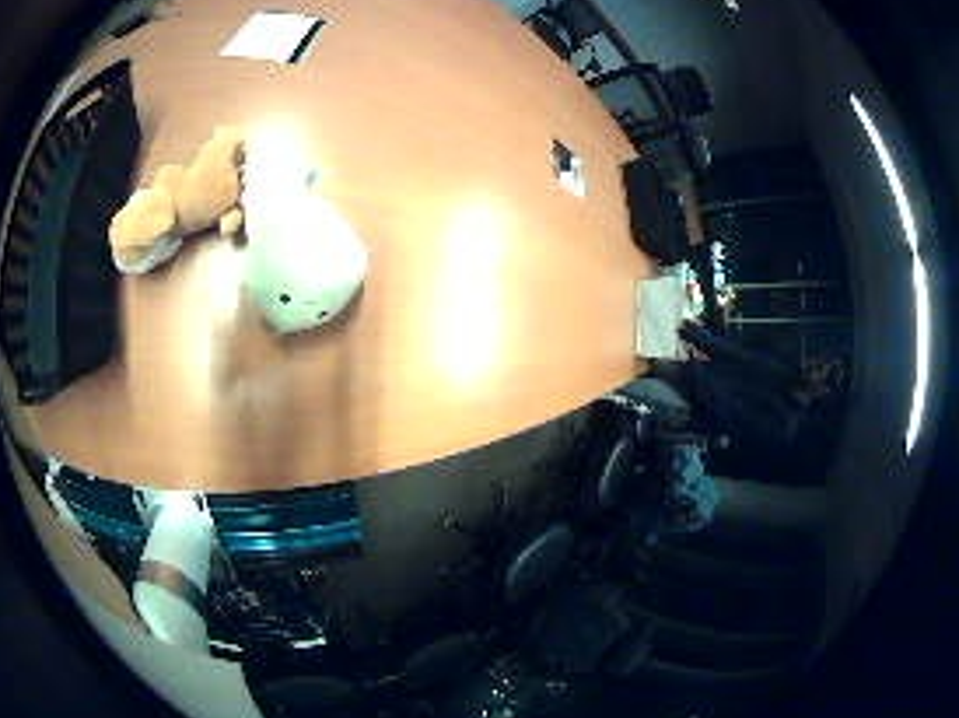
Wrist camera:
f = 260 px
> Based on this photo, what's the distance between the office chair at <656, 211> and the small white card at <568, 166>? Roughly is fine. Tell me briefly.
Roughly 498 mm in a straight line.
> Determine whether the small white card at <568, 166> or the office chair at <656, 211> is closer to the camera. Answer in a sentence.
I'd say the small white card.
